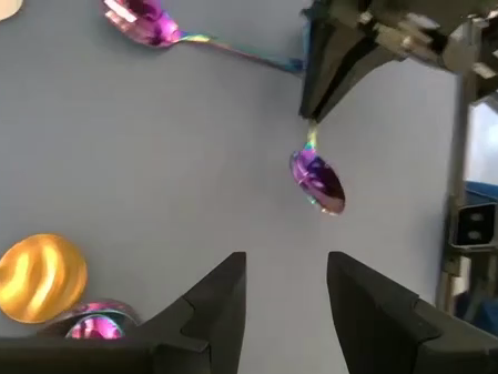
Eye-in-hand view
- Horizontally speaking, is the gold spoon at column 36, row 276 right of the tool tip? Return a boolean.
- false
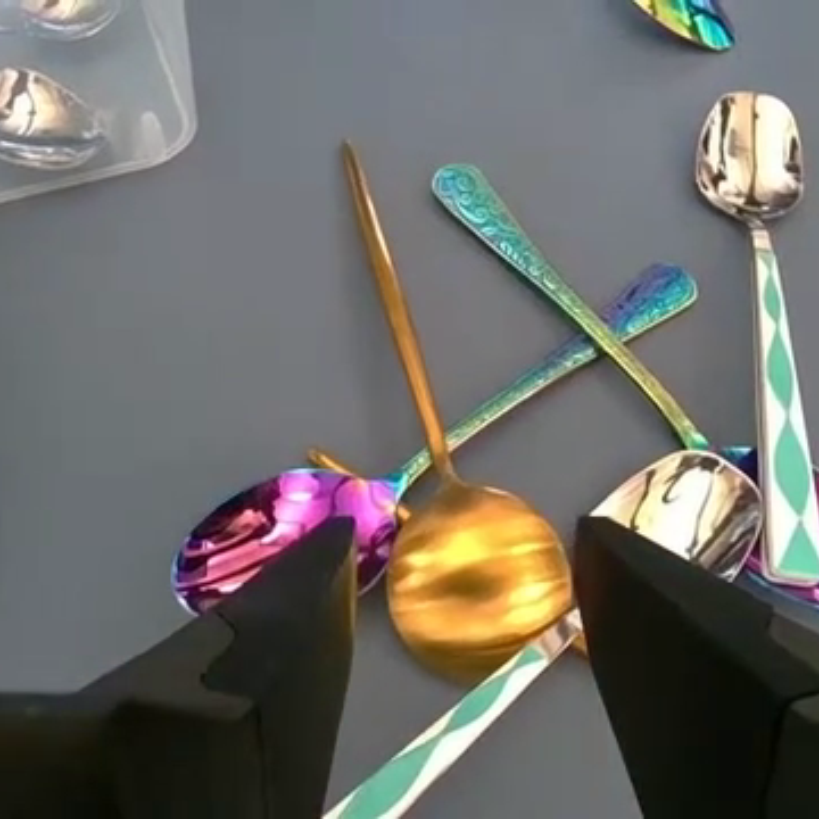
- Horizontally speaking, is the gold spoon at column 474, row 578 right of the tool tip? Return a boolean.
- true
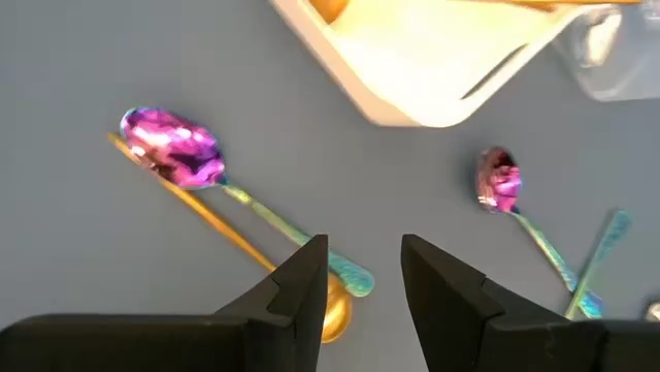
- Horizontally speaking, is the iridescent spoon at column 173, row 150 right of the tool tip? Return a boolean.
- false
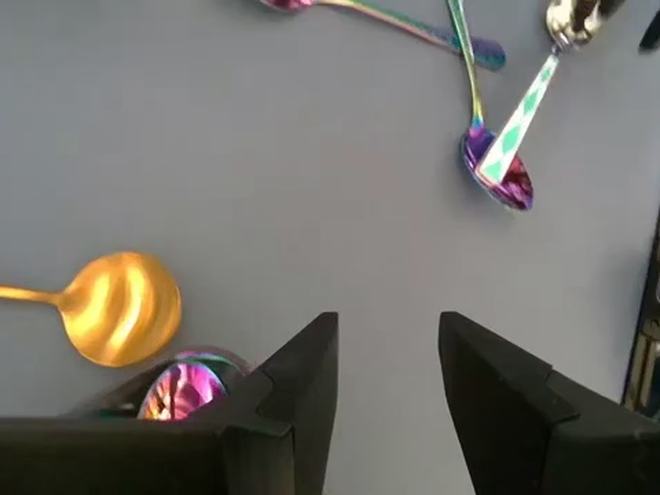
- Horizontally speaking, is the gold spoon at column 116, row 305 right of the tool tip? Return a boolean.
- false
